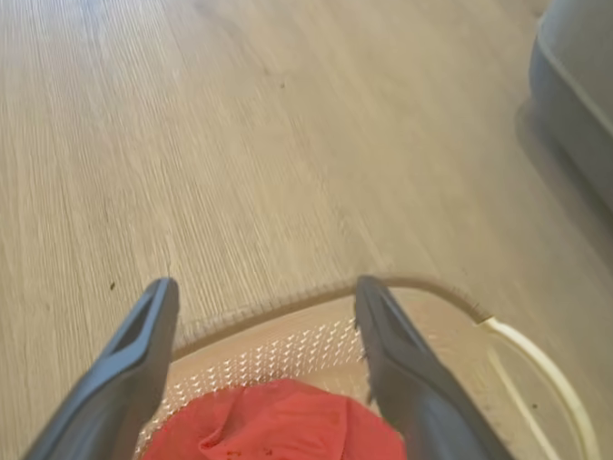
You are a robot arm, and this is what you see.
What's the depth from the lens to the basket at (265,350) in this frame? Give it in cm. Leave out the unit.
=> 32.1
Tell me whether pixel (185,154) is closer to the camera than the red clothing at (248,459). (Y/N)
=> N.
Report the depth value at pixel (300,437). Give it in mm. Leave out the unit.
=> 333
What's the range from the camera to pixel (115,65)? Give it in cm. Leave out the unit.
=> 59.1
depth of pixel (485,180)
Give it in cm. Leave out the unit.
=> 57.5
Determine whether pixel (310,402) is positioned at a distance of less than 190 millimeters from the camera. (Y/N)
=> N.
